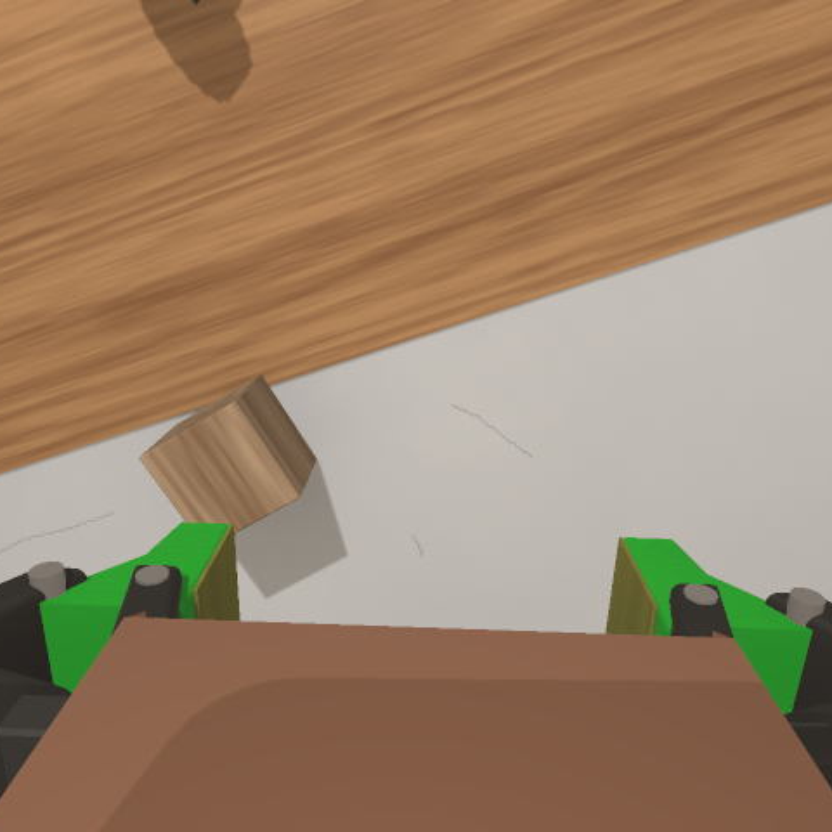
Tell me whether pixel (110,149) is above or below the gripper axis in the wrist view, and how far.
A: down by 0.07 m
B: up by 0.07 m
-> B
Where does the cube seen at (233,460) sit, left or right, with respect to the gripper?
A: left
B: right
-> A
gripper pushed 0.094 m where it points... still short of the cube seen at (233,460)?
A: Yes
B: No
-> B
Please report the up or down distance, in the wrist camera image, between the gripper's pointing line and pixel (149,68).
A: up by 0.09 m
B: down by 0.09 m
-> A
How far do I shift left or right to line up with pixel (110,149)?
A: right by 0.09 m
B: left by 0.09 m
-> B
